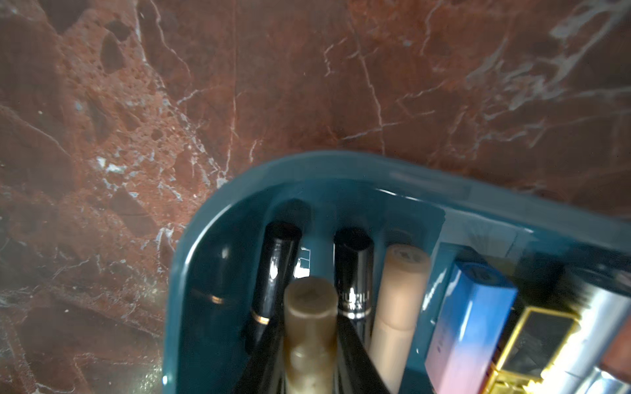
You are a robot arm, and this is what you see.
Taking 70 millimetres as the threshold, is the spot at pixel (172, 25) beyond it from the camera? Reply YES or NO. YES
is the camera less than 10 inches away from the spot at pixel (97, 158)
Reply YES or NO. YES
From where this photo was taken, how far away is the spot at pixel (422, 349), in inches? 5.4 inches
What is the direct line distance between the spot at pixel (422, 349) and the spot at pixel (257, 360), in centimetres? 11.9 centimetres
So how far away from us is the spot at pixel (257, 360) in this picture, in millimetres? 68 millimetres
